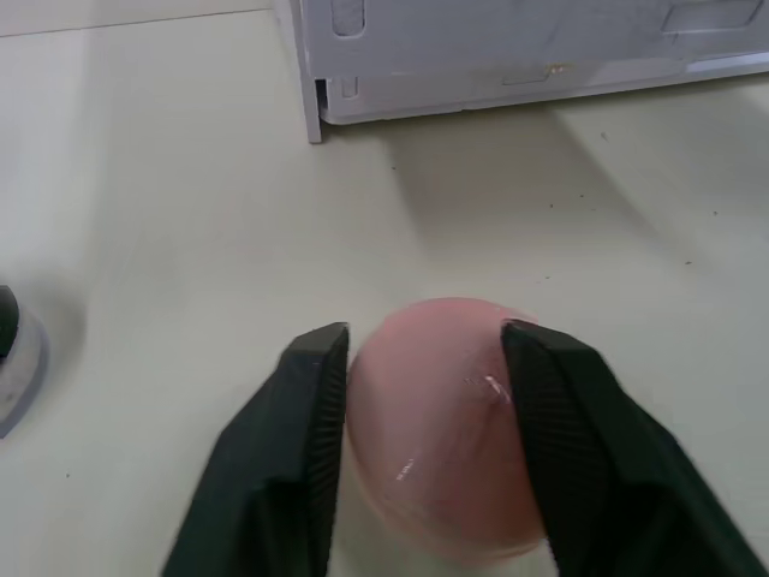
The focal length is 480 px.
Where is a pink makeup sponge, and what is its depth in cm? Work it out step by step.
Pixel: (440, 433)
Edge pixels: (350, 440), (515, 423)
Size in the image = sqrt((515 - 350)^2 + (440 - 423)^2) = 166 px
Actual size: about 3.0 cm
Depth = focal length * actual size / size in the image = 480 * 3.0 / 166 = 8.7 cm
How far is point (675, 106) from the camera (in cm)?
19.8
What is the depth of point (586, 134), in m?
0.184
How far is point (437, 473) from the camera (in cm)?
8.0
